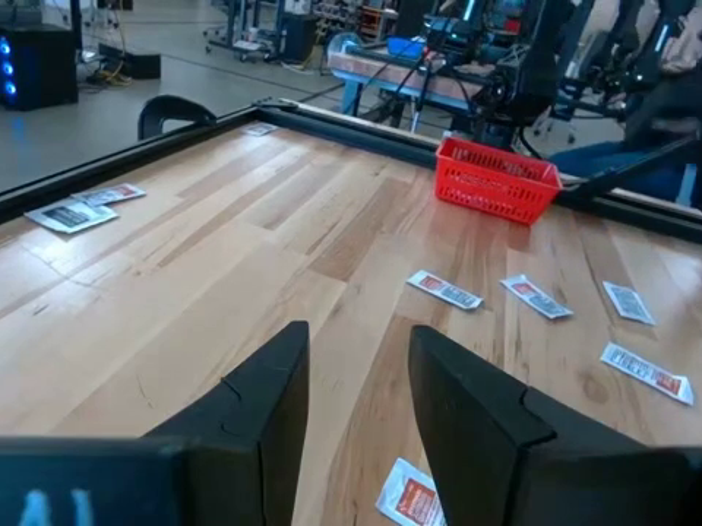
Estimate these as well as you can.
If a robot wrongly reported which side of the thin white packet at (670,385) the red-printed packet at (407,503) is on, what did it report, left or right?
Right.

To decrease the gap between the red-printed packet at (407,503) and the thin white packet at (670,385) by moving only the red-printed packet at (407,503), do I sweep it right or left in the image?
Right.

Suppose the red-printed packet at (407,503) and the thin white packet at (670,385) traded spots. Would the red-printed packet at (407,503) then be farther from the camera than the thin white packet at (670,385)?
Yes.

